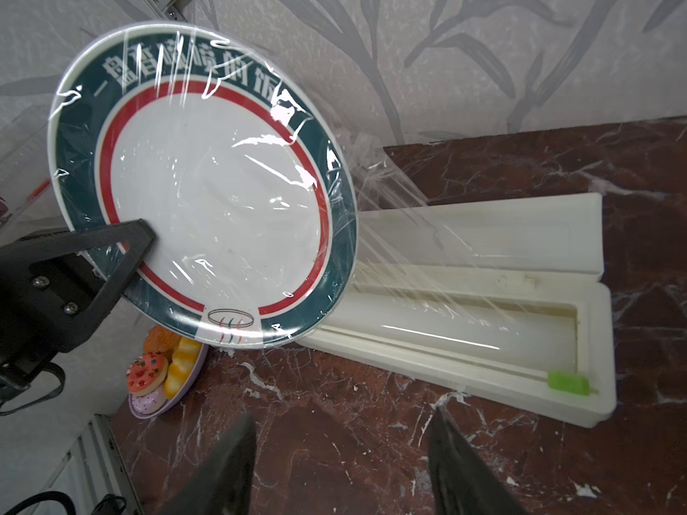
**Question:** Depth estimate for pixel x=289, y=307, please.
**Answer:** roughly 18.6 centimetres

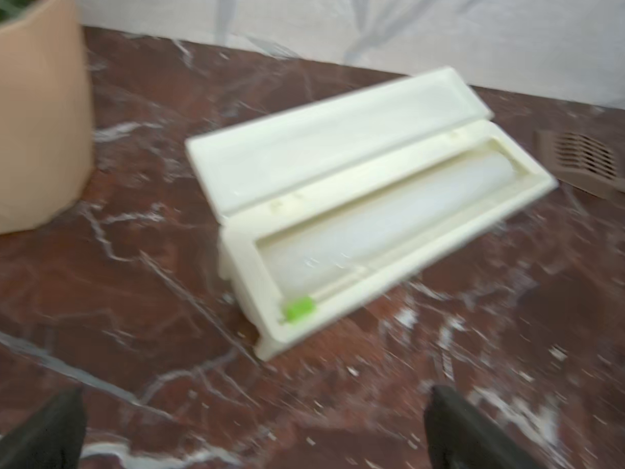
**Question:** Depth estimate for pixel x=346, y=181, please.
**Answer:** roughly 31.2 centimetres

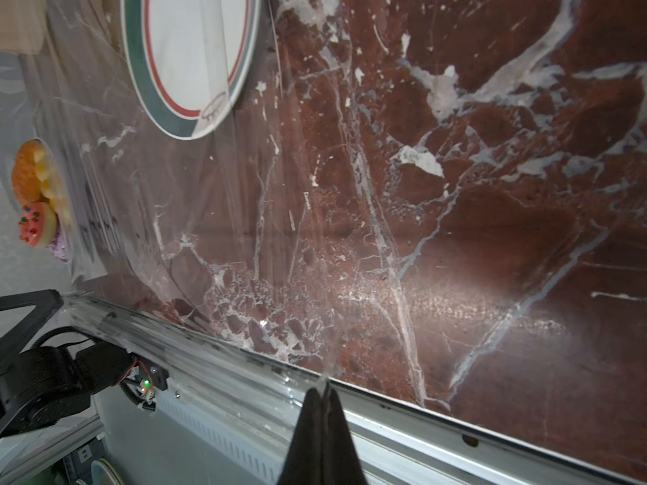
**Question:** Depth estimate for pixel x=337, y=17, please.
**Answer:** roughly 16.8 centimetres

